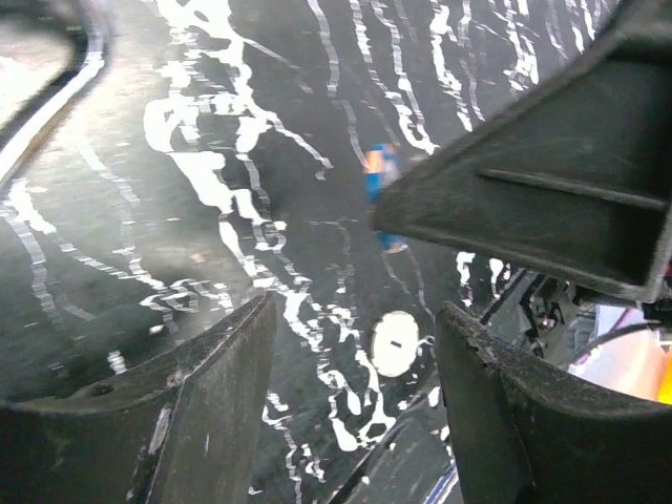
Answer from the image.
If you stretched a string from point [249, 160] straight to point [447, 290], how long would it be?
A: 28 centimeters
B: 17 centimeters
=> B
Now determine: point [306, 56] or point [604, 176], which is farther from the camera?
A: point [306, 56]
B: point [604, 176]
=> A
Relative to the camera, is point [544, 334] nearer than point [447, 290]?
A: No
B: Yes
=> A
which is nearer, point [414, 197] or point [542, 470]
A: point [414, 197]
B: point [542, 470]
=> B
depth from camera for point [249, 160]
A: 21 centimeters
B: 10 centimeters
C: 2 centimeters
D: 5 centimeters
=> A
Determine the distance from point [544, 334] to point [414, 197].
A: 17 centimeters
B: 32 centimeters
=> B
